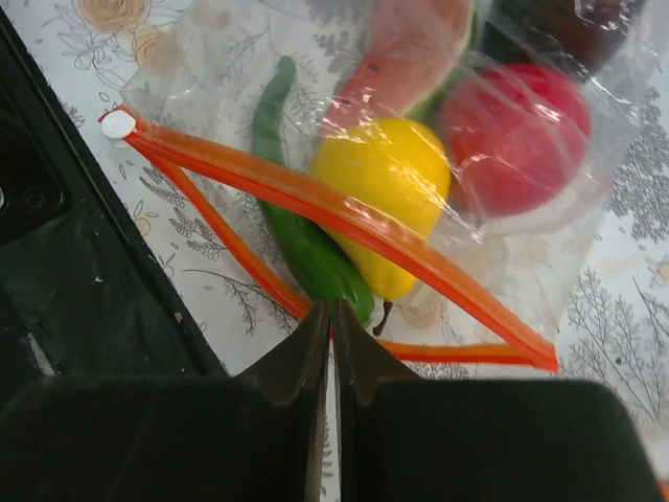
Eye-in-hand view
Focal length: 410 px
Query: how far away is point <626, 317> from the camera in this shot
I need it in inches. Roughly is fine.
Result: ~10 inches
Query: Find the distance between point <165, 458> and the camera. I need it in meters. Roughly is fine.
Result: ~0.03 meters
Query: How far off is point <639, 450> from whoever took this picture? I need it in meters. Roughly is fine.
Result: ~0.03 meters
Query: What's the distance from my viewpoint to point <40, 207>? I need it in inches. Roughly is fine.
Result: ~9 inches
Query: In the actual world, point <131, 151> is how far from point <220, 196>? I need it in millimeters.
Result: ~56 millimeters
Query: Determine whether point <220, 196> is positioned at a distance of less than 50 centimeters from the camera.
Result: yes
